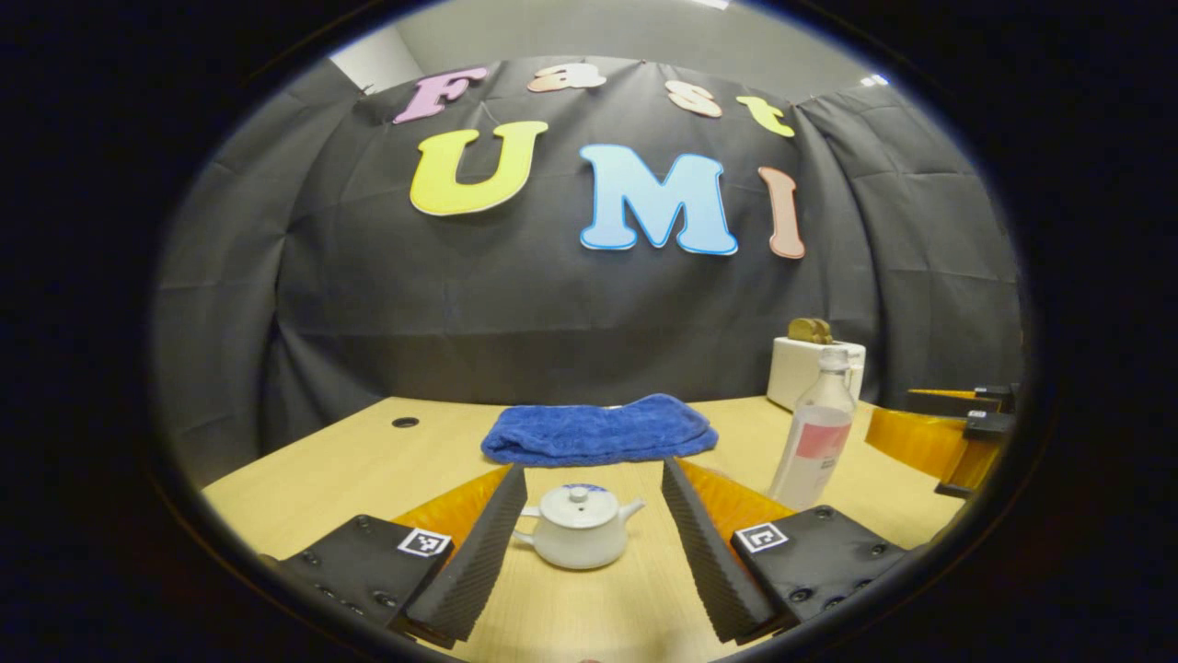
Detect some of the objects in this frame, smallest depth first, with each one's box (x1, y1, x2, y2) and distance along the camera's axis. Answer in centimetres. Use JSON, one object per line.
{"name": "white teapot", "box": [513, 483, 645, 569], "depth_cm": 17.4}
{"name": "clear bottle", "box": [768, 347, 856, 511], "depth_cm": 17.9}
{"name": "blue towel", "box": [481, 394, 718, 467], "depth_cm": 46.5}
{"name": "white toaster", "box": [767, 337, 866, 412], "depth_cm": 50.4}
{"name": "yellow letter U", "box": [410, 121, 548, 215], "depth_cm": 56.3}
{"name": "blue letter M", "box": [580, 145, 738, 255], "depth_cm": 61.2}

